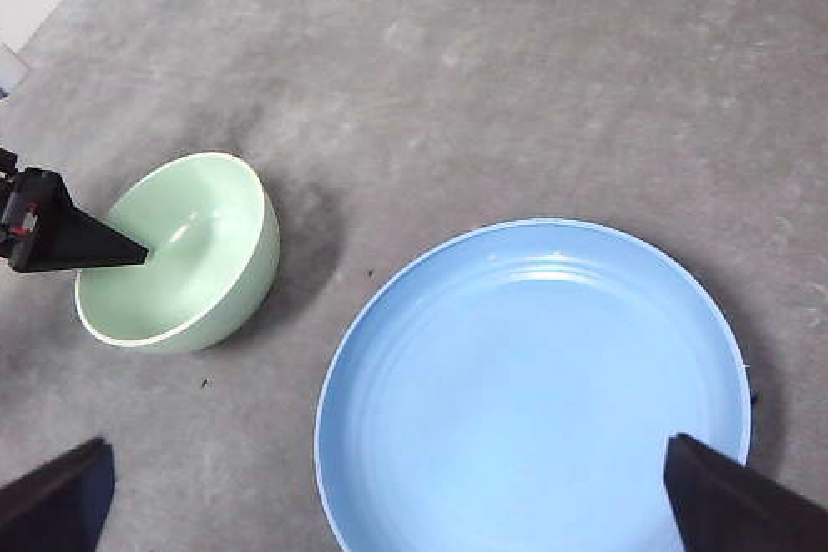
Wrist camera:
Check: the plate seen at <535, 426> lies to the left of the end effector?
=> No.
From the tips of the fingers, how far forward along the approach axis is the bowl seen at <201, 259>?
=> Still 14.4in.
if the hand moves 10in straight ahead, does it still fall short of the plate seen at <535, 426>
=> No.
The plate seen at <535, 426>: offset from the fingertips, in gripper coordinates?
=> You'd move 2.7in right, 4.7in down and 7.8in forward.
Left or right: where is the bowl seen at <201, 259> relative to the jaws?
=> From what I can see, left.
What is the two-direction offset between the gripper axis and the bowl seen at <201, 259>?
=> Move the gripper 4.9in left and 3.8in down.
